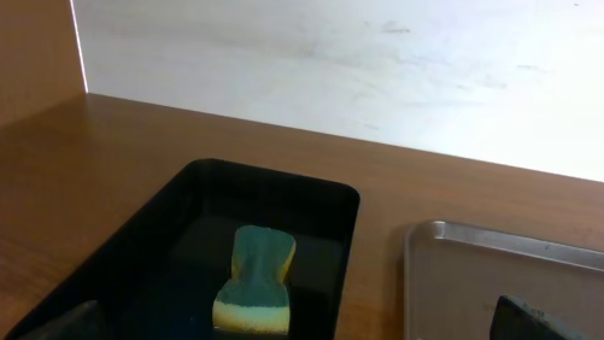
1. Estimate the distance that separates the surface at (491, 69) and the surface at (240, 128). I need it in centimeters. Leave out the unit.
37.5
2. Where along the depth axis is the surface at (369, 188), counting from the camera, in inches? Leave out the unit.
19.4
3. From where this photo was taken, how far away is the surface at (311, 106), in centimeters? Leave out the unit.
62.0
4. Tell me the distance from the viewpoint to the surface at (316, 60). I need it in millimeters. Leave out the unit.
588
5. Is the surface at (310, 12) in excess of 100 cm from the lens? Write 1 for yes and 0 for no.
0
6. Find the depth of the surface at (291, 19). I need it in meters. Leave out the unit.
0.571
